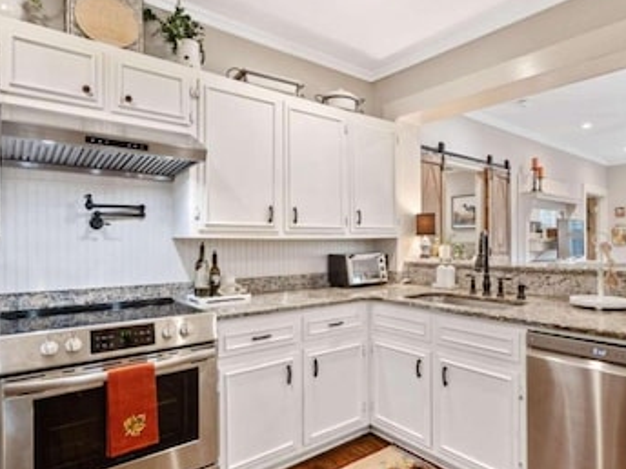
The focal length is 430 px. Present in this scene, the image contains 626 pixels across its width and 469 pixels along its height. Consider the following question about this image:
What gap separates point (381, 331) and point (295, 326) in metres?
0.58

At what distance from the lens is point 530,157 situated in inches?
226

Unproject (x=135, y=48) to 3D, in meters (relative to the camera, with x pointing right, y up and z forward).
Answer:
(-0.94, 1.01, 2.57)

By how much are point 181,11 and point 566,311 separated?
273 cm

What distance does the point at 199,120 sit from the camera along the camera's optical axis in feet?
8.62

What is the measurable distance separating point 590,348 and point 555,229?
16.6 ft

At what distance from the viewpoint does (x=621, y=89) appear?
13.4 feet

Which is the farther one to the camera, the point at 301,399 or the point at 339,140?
the point at 339,140

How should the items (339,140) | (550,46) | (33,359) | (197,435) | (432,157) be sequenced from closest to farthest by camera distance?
(33,359) < (197,435) < (550,46) < (339,140) < (432,157)

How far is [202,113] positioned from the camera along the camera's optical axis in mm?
2640

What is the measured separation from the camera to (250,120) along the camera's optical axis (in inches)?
111

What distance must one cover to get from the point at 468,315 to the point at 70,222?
2.21m

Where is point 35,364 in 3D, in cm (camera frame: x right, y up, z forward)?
(-103, -50, 177)

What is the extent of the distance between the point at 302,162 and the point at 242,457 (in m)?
1.85

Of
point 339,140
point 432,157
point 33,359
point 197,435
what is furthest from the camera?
point 432,157

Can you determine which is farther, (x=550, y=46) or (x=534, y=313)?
(x=550, y=46)

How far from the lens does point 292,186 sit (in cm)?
300

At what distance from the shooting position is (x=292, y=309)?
2.49 m

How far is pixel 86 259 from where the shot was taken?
8.55 ft

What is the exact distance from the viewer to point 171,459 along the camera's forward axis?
203 centimetres

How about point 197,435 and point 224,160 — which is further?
point 224,160

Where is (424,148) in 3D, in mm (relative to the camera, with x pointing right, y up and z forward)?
(1182, 875, 4378)

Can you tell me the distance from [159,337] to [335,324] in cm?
107
